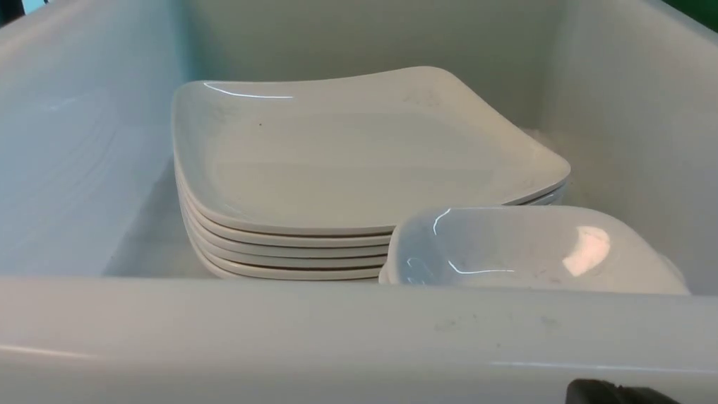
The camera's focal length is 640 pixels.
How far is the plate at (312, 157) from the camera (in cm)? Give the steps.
Physical span ≈ 23.9 cm
Opposite edges: (175, 165), (536, 141)
Span in pixels = sqrt((536 - 175)^2 + (165 - 141)^2) = 362 px
Distance = focal length * physical span / span in pixels = 640 * 23.9 / 362 = 42.3 cm
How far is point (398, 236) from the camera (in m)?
0.304
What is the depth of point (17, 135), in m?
0.307
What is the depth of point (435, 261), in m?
0.310
